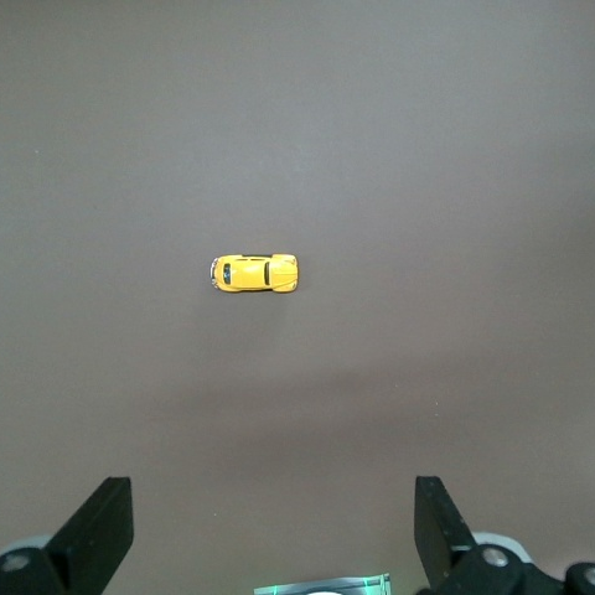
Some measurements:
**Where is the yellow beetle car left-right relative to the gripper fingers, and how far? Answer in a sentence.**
I'd say 3.1 inches to the left.

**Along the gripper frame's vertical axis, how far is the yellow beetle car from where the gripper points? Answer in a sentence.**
Go 2.5 inches up.

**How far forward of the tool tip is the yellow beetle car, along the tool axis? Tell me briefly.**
Around 17.2 inches to go.

